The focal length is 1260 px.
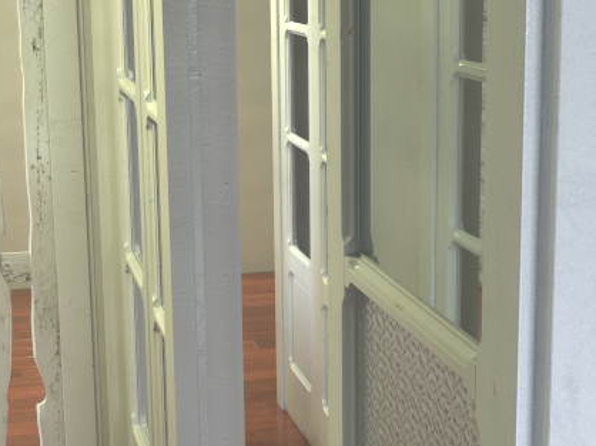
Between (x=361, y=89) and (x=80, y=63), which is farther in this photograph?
(x=80, y=63)

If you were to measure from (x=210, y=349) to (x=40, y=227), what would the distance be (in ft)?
5.55

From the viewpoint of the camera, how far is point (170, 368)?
2.17 meters

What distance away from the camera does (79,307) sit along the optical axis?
3.72 meters

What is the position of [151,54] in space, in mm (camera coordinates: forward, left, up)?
(2548, 296, 342)

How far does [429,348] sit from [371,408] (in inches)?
10.1

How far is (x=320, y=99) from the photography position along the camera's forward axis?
14.9 feet

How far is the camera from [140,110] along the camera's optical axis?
267cm

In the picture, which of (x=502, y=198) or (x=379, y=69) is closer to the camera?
(x=502, y=198)

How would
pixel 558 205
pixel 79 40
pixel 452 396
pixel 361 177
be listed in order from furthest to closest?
pixel 79 40
pixel 361 177
pixel 452 396
pixel 558 205

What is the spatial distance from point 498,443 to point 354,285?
15.3 inches

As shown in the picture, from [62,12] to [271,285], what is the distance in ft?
12.9

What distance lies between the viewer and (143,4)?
254 centimetres

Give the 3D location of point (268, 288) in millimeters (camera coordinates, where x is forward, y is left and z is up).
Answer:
(7261, 171, -375)

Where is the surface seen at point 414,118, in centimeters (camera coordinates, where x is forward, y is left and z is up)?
(117, -10, 10)

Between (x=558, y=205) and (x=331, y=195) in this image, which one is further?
(x=331, y=195)

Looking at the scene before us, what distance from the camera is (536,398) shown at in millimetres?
949

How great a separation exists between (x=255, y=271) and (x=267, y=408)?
2267 mm

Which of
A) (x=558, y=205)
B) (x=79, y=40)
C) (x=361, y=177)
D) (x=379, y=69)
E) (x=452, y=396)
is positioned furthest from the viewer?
(x=79, y=40)

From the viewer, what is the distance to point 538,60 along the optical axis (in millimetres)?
900

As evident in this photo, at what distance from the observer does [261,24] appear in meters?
7.31

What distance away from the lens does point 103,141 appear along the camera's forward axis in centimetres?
321

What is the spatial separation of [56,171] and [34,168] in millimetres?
79
